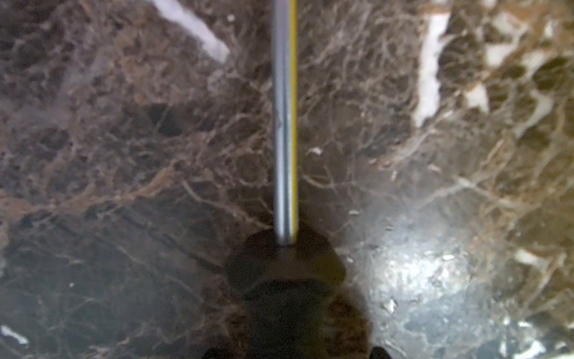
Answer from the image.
How far off is point (508, 1) from whoever took this picture? 75 mm
Point (481, 318) from point (557, 3), distance? 85 mm
Say the depth of point (31, 355). 100 mm
Checking: how far is point (481, 318) from my camera right now? 93 mm
Can you tell how far point (155, 254) is from the camera? 91 mm
Quick one: depth of point (123, 215)? 89 mm
Depth to point (557, 3), please. 75 mm
